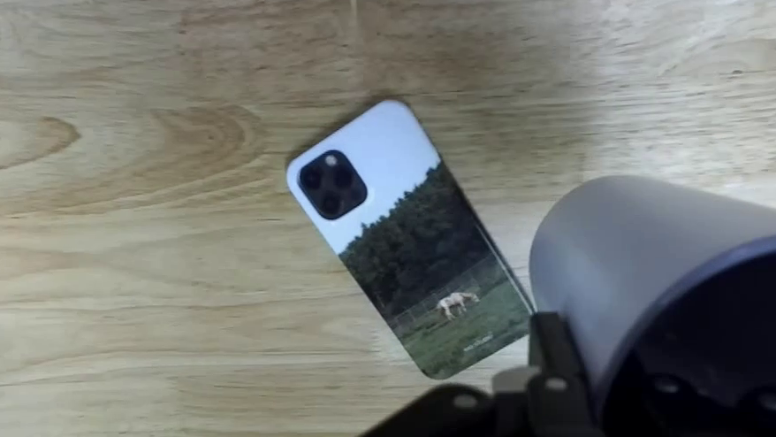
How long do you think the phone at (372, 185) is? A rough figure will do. The object referred to as the phone at (372, 185) is roughly 15 centimeters long.
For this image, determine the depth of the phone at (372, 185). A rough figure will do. The phone at (372, 185) has a depth from the camera of 33 centimeters.
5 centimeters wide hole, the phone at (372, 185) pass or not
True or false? false
